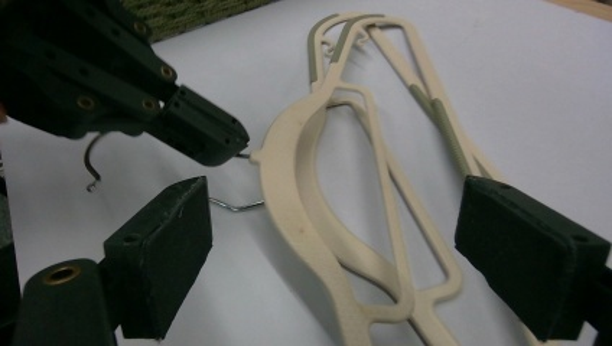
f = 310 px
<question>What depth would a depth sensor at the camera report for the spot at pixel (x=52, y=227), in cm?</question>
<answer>The depth is 18 centimeters.</answer>
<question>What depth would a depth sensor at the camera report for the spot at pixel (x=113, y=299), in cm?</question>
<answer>The depth is 6 centimeters.</answer>
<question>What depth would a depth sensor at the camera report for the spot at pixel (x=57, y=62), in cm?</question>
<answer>The depth is 10 centimeters.</answer>
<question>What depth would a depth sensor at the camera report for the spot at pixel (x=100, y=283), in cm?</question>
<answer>The depth is 6 centimeters.</answer>
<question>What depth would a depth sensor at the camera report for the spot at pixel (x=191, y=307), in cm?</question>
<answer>The depth is 15 centimeters.</answer>
